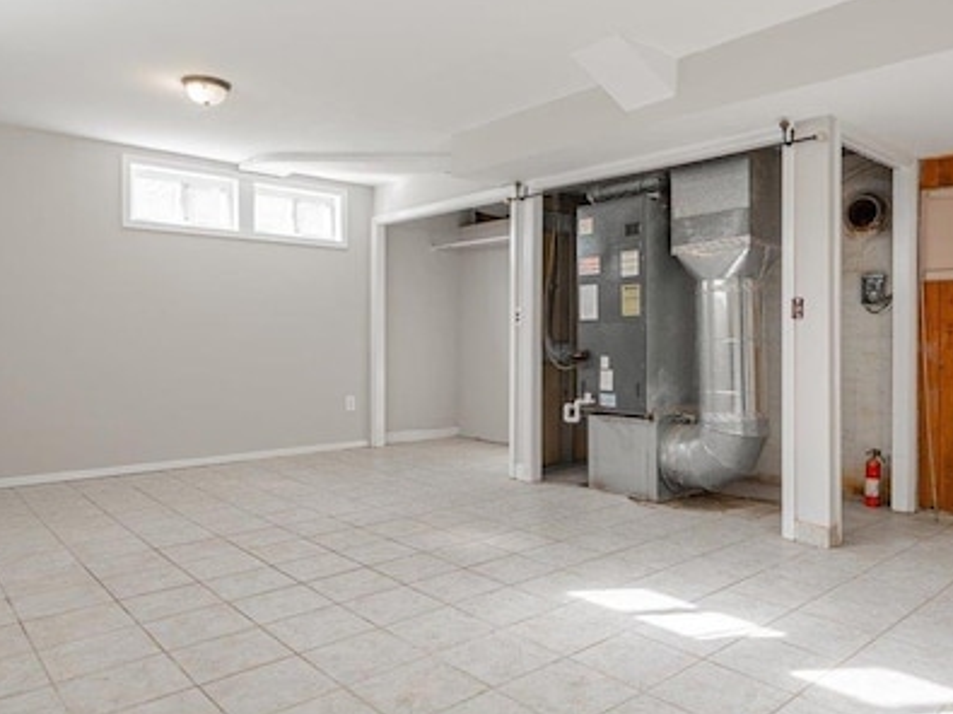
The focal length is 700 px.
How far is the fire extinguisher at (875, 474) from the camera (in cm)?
464.1
